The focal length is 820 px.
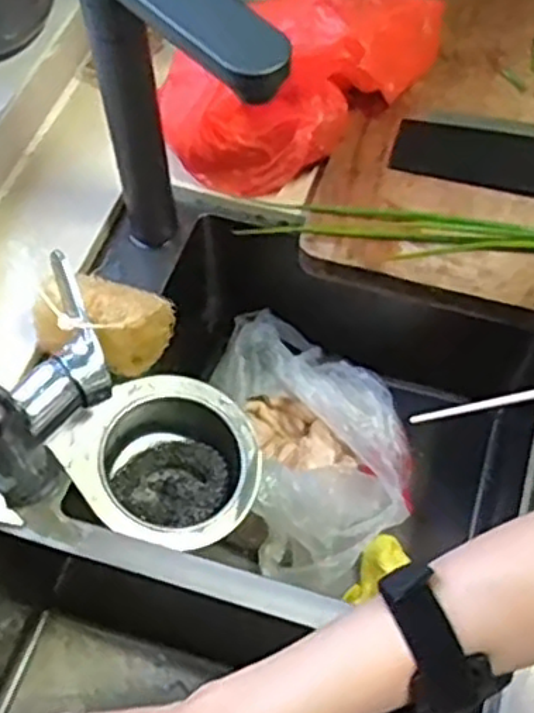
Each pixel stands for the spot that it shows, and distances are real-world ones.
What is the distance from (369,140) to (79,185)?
26.0 cm

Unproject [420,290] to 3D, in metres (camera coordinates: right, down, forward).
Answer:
(0.120, -0.051, 0.642)

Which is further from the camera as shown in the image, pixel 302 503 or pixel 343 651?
pixel 302 503

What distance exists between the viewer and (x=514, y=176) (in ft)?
2.241

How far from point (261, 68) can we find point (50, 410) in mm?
260

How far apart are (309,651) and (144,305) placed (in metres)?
0.317

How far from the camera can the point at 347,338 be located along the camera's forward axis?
93.2cm

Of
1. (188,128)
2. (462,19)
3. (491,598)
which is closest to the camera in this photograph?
(491,598)

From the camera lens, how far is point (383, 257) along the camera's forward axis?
25.41 inches

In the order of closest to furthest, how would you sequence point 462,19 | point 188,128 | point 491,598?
point 491,598, point 188,128, point 462,19

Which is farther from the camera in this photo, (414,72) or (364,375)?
(364,375)

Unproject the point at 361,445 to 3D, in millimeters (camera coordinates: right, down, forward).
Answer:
(88, 84, 760)

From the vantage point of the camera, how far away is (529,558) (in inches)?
13.27

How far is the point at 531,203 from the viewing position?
67.8 centimetres

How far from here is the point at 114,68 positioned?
56.4 cm

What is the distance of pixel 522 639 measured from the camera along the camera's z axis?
33.5 centimetres

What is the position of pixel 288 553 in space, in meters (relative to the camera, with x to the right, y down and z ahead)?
(0.019, 0.178, 0.737)

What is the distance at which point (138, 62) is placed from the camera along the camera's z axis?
1.850 ft

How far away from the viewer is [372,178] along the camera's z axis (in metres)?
0.694

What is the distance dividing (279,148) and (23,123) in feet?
0.768

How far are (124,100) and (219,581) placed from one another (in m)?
0.339

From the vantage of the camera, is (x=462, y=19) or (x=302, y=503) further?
(x=462, y=19)

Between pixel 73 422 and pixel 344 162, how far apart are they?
31.1cm
